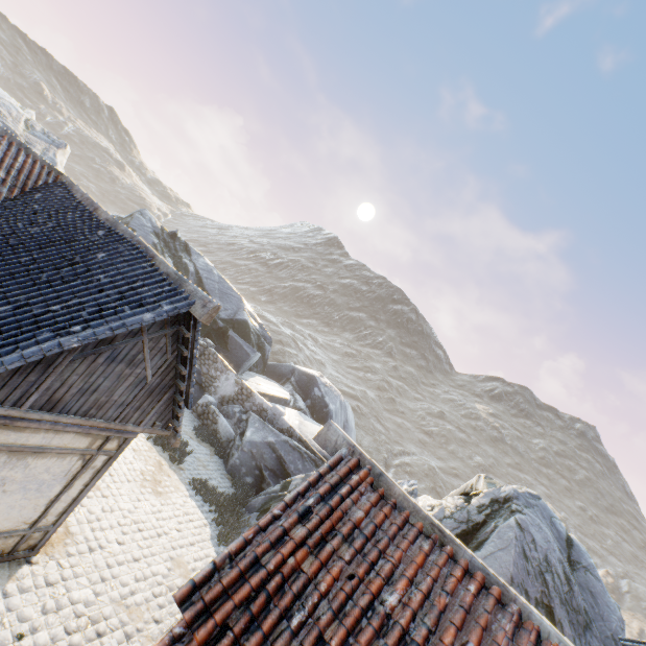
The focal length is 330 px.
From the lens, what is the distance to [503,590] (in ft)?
11.8

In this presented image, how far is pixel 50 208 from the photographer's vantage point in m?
7.84

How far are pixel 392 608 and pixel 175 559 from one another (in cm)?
799

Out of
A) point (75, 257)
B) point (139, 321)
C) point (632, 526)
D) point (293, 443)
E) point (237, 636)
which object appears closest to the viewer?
point (237, 636)

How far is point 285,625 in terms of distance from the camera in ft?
10.3

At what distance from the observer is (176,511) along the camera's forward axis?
10536mm

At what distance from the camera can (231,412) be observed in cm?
1778

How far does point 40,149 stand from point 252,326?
55.7ft

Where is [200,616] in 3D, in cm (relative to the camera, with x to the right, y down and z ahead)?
(-111, 268, 305)

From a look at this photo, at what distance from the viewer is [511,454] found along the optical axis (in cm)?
7138

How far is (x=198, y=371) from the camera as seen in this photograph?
19.7 meters

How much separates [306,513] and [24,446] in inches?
187

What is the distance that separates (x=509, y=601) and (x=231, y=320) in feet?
73.6

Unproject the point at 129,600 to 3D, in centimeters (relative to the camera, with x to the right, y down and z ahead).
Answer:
(-412, 593, 713)

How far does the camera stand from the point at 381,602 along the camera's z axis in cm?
341

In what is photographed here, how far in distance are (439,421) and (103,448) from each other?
68.7m

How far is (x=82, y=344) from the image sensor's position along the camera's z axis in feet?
16.8

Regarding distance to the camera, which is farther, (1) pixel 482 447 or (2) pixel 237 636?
(1) pixel 482 447

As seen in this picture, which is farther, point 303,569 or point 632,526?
point 632,526

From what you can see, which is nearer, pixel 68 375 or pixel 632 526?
pixel 68 375

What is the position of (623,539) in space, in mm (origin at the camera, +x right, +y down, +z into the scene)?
(58965, 42436, 65602)

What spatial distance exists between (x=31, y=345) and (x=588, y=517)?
294 ft

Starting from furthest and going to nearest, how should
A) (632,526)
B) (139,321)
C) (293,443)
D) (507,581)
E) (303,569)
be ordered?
(632,526) > (293,443) > (507,581) > (139,321) > (303,569)
